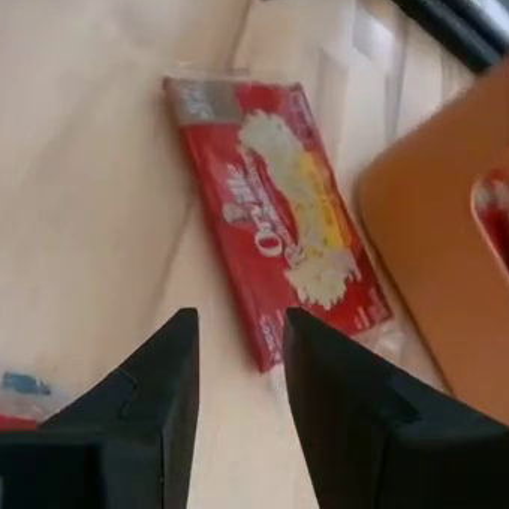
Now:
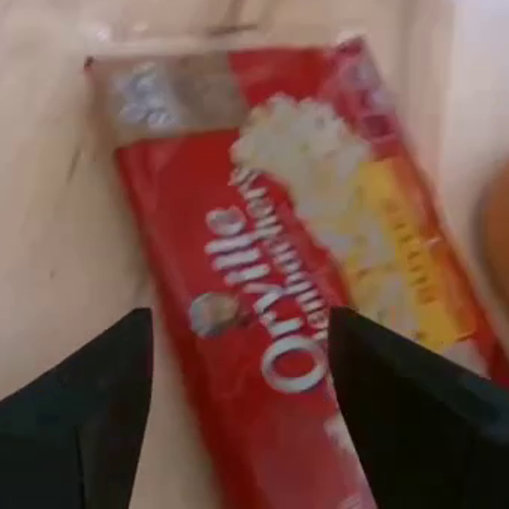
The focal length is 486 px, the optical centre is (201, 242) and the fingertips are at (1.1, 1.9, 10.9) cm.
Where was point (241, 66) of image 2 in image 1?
[240, 91]
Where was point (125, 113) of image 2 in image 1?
[187, 108]
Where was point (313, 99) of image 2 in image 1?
[275, 114]
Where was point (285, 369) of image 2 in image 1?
[264, 244]
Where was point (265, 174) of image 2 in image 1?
[252, 150]
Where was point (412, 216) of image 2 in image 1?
[323, 182]
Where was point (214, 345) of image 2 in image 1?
[232, 227]
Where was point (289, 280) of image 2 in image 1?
[264, 204]
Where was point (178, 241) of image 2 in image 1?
[213, 176]
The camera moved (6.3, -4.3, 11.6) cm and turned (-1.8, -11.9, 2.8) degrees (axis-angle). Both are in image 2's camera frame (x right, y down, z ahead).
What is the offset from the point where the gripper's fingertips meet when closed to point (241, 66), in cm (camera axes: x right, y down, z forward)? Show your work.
In image 1: (240, 91)
Lens distortion: small
With the camera's turn undone = (240, 91) rotated by (1.8, 11.9, -2.8) degrees = (337, 64)
Shift in x = 337 − 241 = 96 px
Pixels from centre = 337 − 201 = 136 px
Depth = (focal length × move right − pixels from centre × move ahead) / shift = (486 × 6.3 − 136 × 11.6) / 96 = (3061.8 − 1577.6) / 96 = 1484.2 / 96 = 15.5 cm
Right of the camera = (x − centre x) × depth / focal length = (241 − 201) × 15.5 / 486 = 1.3 cm
Down from the camera = (y − centre y) × depth / focal length = (66 − 242) × 15.5 / 486 = -5.6 cm
From the fingertips = (right, down, depth) − fingertips = (1.3, -5.6, 15.5) − (1.1, 1.9, 10.9) = (0.2, -7.5, 4.6) cm
Would the fingertips close on that exact spot? no
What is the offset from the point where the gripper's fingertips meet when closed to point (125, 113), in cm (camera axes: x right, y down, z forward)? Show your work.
In image 1: (187, 108)
Lens distortion: small
With the camera's turn undone = (187, 108) rotated by (1.8, 11.9, -2.8) degrees = (282, 88)
Shift in x = 282 − 125 = 157 px
Pixels from centre = 282 − 201 = 81 px
Depth = (focal length × move right − pixels from centre × move ahead) / shift = (486 × 6.3 − 81 × 11.6) / 157 = (3061.8 − 939.6) / 157 = 2122.2 / 157 = 13.5 cm
Right of the camera = (x − centre x) × depth / focal length = (125 − 201) × 13.5 / 486 = -2.1 cm
Down from the camera = (y − centre y) × depth / focal length = (113 − 242) × 13.5 / 486 = -3.6 cm
From the fingertips = (right, down, depth) − fingertips = (-2.1, -3.6, 13.5) − (1.1, 1.9, 10.9) = (-3.2, -5.5, 2.6) cm
Would the fingertips close on that exact spot? no
